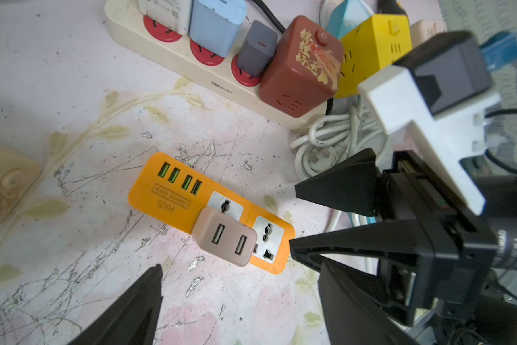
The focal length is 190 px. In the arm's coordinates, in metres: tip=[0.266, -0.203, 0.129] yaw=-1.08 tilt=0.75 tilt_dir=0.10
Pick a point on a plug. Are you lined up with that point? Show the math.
Plug: at (225, 235)
Going straight down, the gripper lands at: (222, 260)
Offset right in the image: about 0.001 m
Offset up in the image: about 0.014 m
Image right, in the arm's axes = (cos(yaw), sin(yaw)) = (cos(-1.08), sin(-1.08)) = (0.471, -0.882)
Image up, in the arm's axes = (-sin(yaw), cos(yaw)) = (0.882, 0.471)
Move = offset right * image right + offset up * image up = 0.001 * (0.471, -0.882) + 0.014 * (0.882, 0.471) = (0.013, 0.006) m
New position = tip + move = (0.266, -0.203) + (0.013, 0.006) = (0.279, -0.197) m
Length of the move = sqrt(0.013^2 + 0.006^2) = 0.014 m
Lined up (within 0.02 m)? 0.014 < 0.02, so yes
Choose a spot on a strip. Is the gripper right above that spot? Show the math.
Strip: at (175, 191)
Going straight down, the gripper lands at: (222, 260)
Offset right in the image: about -0.033 m
Offset up in the image: about 0.046 m
Image right, in the arm's axes = (cos(yaw), sin(yaw)) = (cos(-1.08), sin(-1.08)) = (0.471, -0.882)
Image up, in the arm's axes = (-sin(yaw), cos(yaw)) = (0.882, 0.471)
Move = offset right * image right + offset up * image up = -0.033 * (0.471, -0.882) + 0.046 * (0.882, 0.471) = (0.025, 0.051) m
New position = tip + move = (0.266, -0.203) + (0.025, 0.051) = (0.291, -0.152) m
Length of the move = sqrt(0.025^2 + 0.051^2) = 0.057 m
Lined up (within 0.02 m)? 0.057 >= 0.02, so no
